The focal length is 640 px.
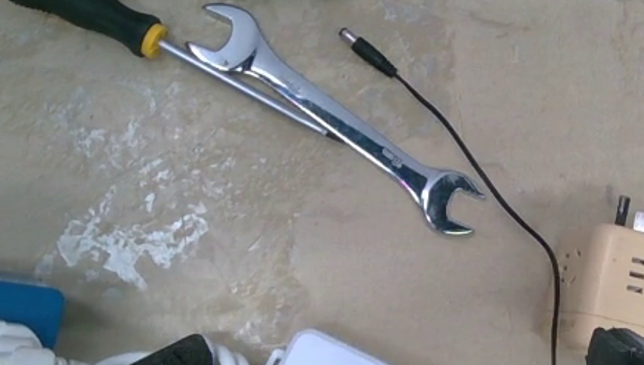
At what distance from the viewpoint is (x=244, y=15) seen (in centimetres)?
33.7

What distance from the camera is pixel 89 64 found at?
1.110 feet

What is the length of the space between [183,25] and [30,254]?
13.1 centimetres

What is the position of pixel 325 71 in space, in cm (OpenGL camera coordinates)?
(0.4, 5.6, -33.7)

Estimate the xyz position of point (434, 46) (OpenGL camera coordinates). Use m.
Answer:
(0.061, 0.072, -0.340)

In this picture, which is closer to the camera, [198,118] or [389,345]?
[389,345]

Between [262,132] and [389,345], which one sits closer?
[389,345]

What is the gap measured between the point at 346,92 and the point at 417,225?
3.05 inches

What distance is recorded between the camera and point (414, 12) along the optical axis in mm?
343

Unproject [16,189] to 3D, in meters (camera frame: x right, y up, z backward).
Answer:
(-0.139, -0.005, -0.327)

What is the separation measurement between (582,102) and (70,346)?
0.934 ft

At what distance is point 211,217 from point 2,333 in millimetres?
106

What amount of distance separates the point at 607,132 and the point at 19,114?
0.971 feet

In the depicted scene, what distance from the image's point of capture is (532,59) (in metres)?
0.338

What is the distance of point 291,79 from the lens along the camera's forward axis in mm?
332

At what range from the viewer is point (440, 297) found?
31.5cm

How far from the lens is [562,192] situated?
1.065ft

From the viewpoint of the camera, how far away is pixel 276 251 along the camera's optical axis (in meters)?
0.320

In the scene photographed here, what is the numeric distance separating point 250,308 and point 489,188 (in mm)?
135

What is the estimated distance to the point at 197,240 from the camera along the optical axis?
0.322m

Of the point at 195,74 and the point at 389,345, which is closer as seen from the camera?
the point at 389,345
